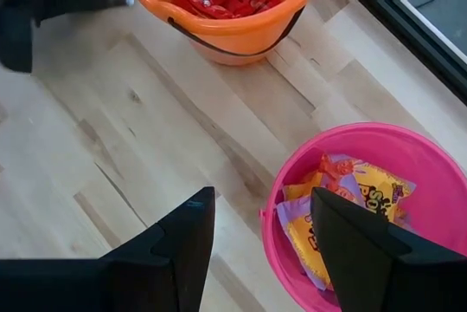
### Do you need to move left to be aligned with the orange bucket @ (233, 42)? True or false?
true

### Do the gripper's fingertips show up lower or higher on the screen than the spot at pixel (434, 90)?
lower

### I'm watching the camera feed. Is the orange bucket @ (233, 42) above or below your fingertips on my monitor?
above

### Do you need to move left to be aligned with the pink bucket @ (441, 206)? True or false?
false

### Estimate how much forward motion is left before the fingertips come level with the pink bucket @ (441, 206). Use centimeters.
9.2 centimeters

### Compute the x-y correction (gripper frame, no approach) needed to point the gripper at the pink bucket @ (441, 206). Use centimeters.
14.2 centimeters right, 5.8 centimeters down

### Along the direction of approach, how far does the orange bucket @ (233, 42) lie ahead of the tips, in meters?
0.131 meters

